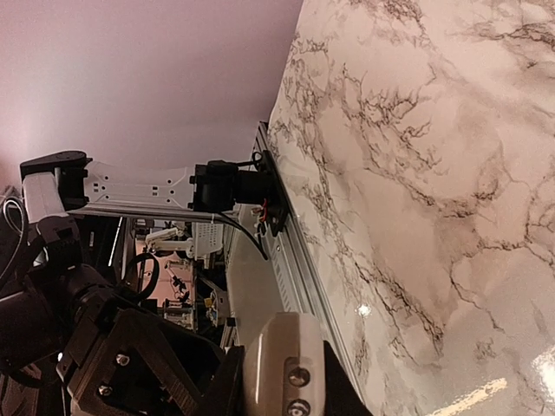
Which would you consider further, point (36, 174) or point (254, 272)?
point (254, 272)

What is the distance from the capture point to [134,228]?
40.31 inches

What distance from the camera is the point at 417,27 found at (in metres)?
0.201

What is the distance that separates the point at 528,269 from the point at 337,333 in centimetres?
22.0

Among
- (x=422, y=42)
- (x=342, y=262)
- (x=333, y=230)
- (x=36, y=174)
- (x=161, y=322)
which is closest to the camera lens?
(x=161, y=322)

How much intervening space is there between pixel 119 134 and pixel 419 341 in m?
0.711

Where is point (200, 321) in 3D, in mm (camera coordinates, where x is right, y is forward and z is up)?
(-760, 3032, -1252)

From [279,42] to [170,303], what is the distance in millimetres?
3755

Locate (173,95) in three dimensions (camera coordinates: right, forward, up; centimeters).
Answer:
(-21.6, 60.8, 24.4)

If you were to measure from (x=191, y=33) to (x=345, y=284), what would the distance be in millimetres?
547

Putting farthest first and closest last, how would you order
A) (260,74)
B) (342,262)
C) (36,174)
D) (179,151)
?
(179,151)
(260,74)
(36,174)
(342,262)

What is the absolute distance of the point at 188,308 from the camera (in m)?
3.307

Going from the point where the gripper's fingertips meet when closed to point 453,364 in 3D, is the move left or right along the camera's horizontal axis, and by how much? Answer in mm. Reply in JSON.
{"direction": "right", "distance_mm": 118}

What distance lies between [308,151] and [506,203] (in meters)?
0.303

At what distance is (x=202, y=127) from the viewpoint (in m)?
0.674

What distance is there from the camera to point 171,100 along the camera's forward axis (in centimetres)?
61.4

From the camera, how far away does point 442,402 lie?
150 millimetres

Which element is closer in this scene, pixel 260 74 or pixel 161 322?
pixel 161 322

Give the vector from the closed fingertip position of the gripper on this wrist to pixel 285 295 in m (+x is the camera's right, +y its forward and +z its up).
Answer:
(0.021, 0.361, -0.088)

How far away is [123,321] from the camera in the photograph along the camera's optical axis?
135mm

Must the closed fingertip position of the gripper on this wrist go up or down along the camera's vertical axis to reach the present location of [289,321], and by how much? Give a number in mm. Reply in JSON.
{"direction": "up", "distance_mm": 20}

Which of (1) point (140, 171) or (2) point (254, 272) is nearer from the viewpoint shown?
(1) point (140, 171)

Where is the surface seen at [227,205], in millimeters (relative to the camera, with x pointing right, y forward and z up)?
(-75, 517, 0)

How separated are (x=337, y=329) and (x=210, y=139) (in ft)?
1.772

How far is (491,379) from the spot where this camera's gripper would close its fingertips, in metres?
0.140

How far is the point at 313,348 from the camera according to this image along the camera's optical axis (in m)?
0.070

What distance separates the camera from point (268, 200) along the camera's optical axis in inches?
20.81
